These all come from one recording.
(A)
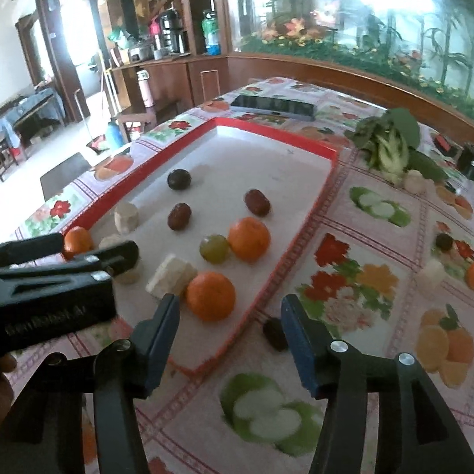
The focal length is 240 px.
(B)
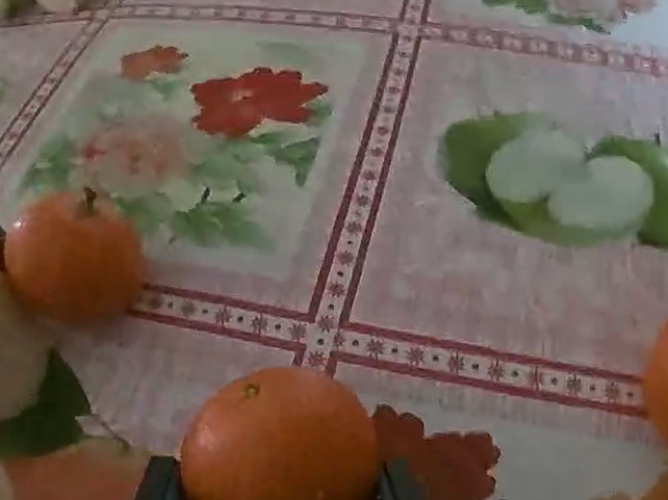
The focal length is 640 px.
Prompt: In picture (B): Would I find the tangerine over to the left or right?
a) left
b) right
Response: a

